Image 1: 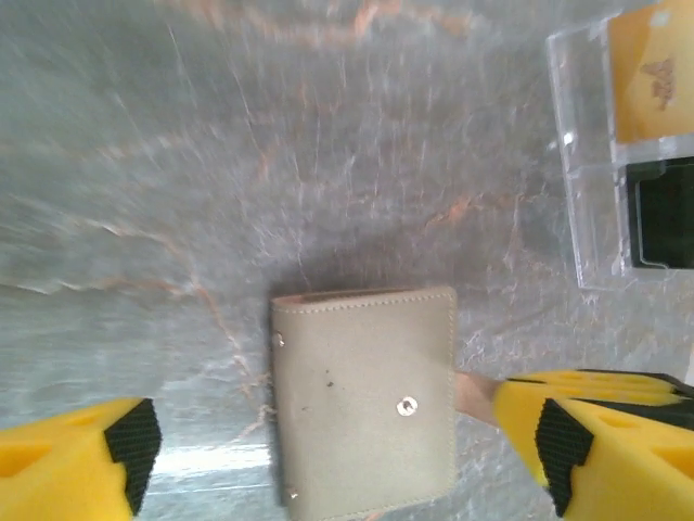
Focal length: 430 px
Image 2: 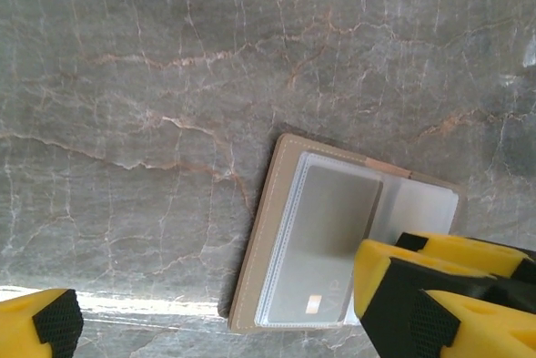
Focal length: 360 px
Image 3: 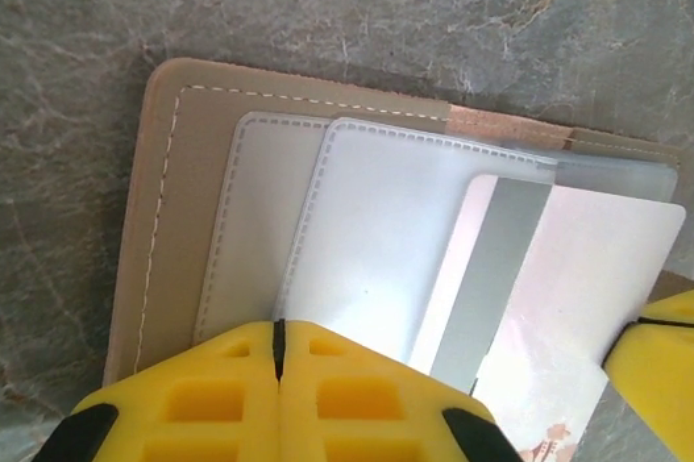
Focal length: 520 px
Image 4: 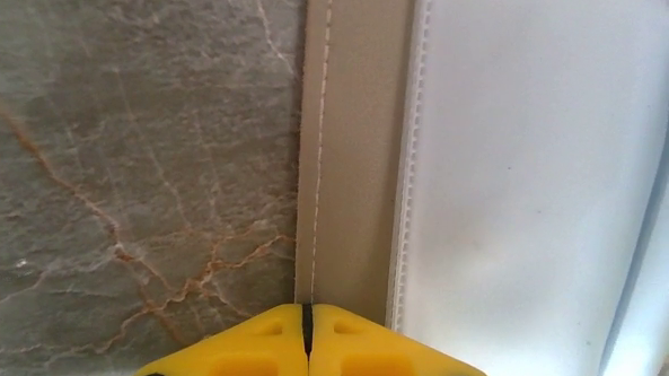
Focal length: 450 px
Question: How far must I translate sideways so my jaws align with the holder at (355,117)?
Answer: 0.9 cm right

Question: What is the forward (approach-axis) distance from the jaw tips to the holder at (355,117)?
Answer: 0.8 cm

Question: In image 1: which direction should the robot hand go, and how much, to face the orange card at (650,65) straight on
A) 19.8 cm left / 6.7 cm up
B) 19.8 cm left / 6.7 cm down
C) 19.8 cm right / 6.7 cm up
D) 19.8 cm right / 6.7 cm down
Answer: C) 19.8 cm right / 6.7 cm up

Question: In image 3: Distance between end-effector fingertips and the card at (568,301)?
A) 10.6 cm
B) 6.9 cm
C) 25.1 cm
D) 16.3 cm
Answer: B) 6.9 cm

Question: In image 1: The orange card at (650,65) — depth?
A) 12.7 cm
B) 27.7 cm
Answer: B) 27.7 cm

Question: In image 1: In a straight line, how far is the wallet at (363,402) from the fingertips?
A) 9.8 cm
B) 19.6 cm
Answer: A) 9.8 cm

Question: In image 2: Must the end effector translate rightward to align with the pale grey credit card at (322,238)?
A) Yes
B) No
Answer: A) Yes

